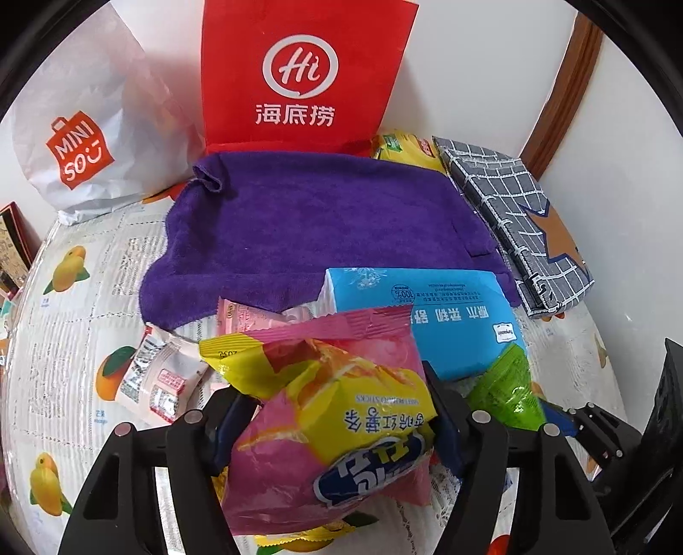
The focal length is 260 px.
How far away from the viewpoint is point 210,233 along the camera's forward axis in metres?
0.231

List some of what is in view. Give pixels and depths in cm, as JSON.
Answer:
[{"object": "purple towel", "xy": [325, 222], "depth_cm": 27.6}, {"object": "pink-and-yellow snack bag", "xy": [337, 427], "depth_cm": 7.1}]

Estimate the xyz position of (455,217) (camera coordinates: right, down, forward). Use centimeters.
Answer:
(15.7, -10.3, 30.9)

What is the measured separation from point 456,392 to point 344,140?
31.8 cm

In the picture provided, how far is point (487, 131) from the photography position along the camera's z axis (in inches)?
16.56

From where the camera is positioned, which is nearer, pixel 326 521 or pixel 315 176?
pixel 326 521

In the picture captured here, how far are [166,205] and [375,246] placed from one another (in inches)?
10.05

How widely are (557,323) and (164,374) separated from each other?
1.471 feet

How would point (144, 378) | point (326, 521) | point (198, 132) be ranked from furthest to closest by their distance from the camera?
1. point (198, 132)
2. point (144, 378)
3. point (326, 521)

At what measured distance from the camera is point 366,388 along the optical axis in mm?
79

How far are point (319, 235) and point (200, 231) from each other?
0.119 meters

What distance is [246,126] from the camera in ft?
0.844

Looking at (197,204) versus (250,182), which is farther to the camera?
(250,182)

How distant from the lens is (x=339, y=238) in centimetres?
26.7

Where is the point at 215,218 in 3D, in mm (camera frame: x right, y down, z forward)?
(-127, -82, 248)

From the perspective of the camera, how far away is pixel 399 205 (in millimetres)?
322

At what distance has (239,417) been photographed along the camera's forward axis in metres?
0.083

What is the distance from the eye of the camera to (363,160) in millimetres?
318
